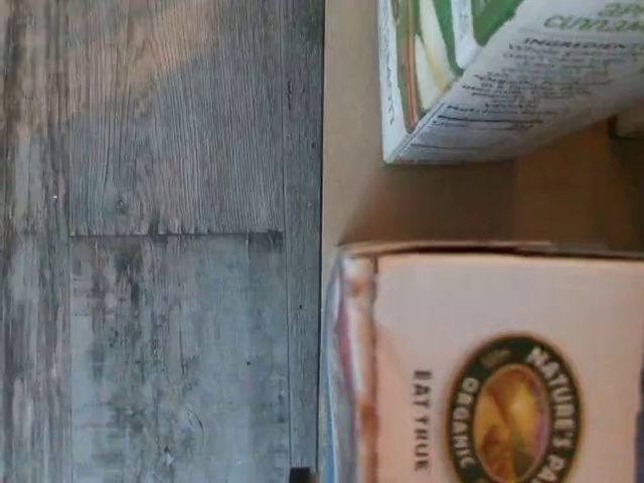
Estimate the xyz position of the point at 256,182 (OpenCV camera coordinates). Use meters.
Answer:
(-0.046, -0.043, 0.374)

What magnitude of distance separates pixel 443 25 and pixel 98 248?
0.286m

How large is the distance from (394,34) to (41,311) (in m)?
0.277

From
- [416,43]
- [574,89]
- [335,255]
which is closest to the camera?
[574,89]

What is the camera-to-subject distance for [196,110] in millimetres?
375

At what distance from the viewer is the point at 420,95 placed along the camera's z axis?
7.31 inches

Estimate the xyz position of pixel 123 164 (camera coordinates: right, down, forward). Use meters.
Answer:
(-0.128, -0.054, 0.375)

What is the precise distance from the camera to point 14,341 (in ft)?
1.232

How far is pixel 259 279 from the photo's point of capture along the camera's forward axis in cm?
37.3

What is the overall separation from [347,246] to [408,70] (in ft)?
0.349

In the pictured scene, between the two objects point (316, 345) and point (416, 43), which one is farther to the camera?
point (316, 345)

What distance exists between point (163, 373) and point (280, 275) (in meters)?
0.093

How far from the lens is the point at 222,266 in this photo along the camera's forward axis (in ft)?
1.225

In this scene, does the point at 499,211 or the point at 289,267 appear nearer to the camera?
the point at 499,211

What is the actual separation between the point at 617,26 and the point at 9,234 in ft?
1.202

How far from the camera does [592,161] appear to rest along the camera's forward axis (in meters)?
0.298

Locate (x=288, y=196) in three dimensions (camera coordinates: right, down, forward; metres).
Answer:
(-0.026, -0.034, 0.374)

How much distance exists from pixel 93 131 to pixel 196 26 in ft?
0.297

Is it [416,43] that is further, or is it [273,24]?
[273,24]

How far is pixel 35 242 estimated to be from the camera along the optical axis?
37.6cm

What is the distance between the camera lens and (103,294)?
14.71 inches

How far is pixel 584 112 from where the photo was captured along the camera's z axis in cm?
17.8

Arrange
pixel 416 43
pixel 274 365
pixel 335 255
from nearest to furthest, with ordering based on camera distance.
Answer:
pixel 416 43
pixel 335 255
pixel 274 365
